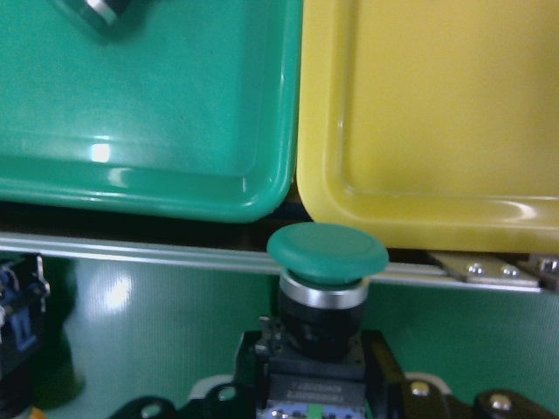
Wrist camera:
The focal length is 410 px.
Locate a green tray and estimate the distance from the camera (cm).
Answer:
(148, 104), 21.9 centimetres
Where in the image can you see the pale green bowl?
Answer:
I can't tell, because I don't see any pale green bowl.
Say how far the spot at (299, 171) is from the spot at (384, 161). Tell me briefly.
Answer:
The real-world distance between the spot at (299, 171) and the spot at (384, 161) is approximately 5.4 centimetres.
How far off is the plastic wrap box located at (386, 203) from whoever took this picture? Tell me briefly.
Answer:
The camera can't see the plastic wrap box from here.
